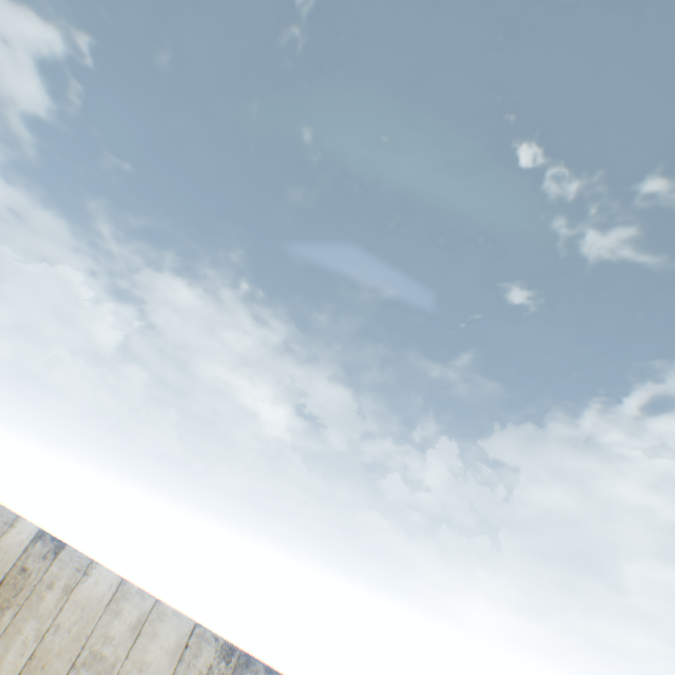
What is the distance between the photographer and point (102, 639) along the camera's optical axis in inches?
296

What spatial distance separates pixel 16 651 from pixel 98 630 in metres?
2.14

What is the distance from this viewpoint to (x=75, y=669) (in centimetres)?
728

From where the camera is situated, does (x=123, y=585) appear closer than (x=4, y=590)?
Yes

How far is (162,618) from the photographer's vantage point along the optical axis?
7.46 m

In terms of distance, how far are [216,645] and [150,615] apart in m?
1.87

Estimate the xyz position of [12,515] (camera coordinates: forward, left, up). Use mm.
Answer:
(10344, 9972, -5447)

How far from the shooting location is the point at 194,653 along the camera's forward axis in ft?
22.6

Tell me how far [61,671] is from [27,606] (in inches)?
83.2

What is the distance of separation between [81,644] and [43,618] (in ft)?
4.85

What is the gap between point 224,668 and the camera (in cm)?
662

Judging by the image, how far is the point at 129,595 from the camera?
7.96 metres

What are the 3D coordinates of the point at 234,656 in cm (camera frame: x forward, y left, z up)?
(670, 204, -633)

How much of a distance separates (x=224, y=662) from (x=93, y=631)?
11.3 ft

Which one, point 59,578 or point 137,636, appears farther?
point 59,578

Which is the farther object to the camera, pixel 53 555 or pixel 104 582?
pixel 53 555

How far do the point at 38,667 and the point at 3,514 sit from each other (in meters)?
5.09

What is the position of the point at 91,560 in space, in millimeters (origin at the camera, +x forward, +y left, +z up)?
(8750, 6385, -5783)

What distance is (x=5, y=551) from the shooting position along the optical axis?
378 inches

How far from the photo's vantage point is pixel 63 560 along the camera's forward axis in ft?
29.4

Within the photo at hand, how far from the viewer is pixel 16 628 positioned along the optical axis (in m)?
8.16
